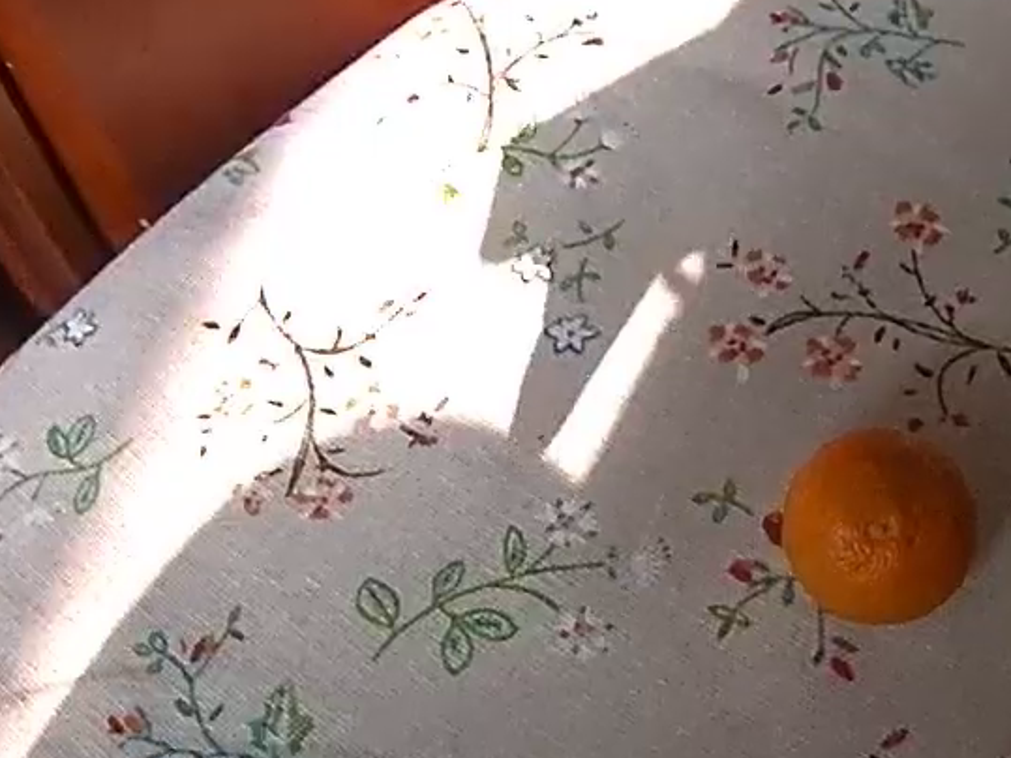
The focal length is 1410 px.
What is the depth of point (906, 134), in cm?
28.6
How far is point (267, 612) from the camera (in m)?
0.239
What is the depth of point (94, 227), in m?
0.303
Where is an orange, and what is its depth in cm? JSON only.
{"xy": [876, 522], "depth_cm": 21.3}
